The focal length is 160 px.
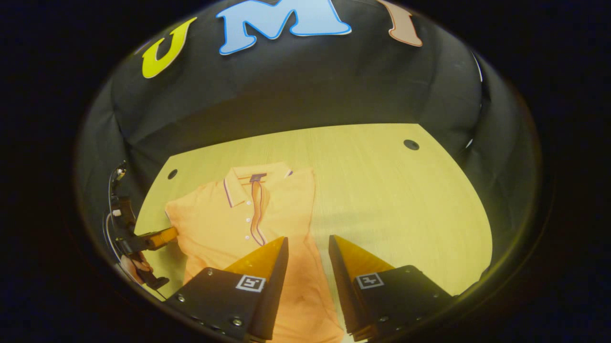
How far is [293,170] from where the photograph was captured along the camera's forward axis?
39.3 centimetres

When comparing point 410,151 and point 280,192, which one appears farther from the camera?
point 410,151

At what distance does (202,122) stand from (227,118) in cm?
11.3

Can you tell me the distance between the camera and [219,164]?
1.488ft

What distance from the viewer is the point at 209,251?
0.755ft

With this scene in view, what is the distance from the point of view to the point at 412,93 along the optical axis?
36.8cm

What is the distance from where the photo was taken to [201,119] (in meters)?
0.43

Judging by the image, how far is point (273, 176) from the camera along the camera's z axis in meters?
0.37

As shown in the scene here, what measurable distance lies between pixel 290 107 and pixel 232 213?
390 mm

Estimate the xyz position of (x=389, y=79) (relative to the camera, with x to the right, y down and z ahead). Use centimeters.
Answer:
(26.7, -35.0, 34.2)

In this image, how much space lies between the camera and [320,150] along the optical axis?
441 mm

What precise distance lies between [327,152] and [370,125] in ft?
0.78

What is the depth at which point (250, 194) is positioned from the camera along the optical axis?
326 millimetres

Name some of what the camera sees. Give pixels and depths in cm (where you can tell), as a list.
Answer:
- orange polo shirt (248,214): 29.2 cm
- table (396,205): 27.1 cm
- collar (258,178)

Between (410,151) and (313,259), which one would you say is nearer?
(313,259)

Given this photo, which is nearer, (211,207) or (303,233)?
(303,233)

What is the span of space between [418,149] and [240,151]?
0.59m

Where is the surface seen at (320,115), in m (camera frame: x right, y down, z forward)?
(0.046, -0.232, 0.484)
